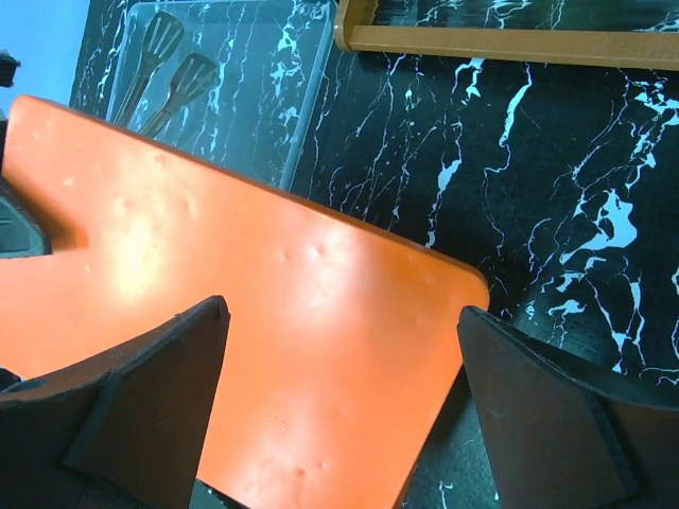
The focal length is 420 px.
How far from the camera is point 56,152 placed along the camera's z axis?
0.261 meters

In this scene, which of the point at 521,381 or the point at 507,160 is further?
the point at 507,160

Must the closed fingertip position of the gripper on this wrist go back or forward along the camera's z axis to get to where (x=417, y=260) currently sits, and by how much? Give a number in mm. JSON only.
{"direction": "forward", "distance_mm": 59}

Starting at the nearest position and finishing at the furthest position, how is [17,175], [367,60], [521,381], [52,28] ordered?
[521,381]
[17,175]
[367,60]
[52,28]

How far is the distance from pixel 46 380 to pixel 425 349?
0.553 ft

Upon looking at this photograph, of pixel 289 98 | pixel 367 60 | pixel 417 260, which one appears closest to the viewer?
pixel 417 260

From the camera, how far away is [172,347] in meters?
0.103

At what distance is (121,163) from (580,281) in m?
0.309

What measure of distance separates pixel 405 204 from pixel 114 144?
0.733 feet

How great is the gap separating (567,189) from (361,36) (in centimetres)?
21.7

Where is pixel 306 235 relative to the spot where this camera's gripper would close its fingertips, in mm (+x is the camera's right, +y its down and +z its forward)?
(-18, -32, 74)

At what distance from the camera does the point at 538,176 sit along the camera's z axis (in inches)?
11.95

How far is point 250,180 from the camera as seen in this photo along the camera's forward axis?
0.234 m

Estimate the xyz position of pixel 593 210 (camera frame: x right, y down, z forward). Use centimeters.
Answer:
(17.2, -3.3, 28.3)

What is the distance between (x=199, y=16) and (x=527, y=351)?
59.8cm

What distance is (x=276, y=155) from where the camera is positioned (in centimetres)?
44.6

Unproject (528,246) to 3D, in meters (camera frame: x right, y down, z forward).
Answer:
(0.136, -0.009, 0.304)

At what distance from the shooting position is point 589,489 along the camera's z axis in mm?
69

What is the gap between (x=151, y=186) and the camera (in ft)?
0.803

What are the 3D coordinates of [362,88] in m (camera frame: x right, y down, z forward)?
(0.018, -0.161, 0.391)

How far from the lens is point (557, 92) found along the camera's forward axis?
30.0cm

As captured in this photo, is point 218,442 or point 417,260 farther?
point 218,442

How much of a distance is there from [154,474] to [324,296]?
0.461ft

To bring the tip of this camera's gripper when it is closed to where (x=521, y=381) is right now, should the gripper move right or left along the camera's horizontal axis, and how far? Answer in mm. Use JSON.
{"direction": "right", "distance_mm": 42}

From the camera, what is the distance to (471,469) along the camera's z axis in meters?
0.317

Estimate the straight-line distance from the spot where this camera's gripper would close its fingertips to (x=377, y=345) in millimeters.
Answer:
81
